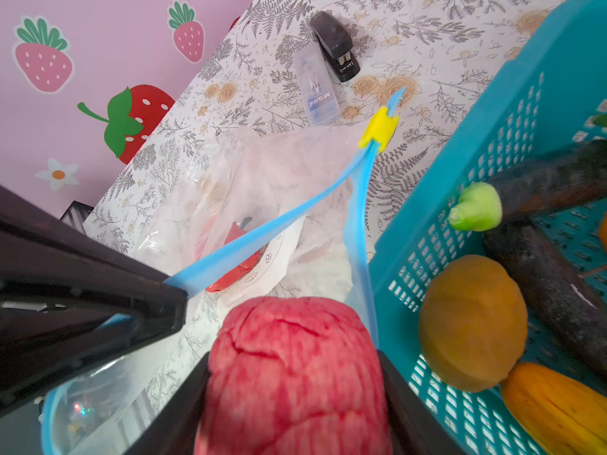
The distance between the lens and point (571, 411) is 15.4 centimetres.
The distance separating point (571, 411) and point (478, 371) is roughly 5.2 centimetres.
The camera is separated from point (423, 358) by 19.0 centimetres.
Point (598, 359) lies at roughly 16.7 centimetres from the camera.
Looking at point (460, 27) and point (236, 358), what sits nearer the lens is point (236, 358).
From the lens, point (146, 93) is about 50.3 centimetres away.
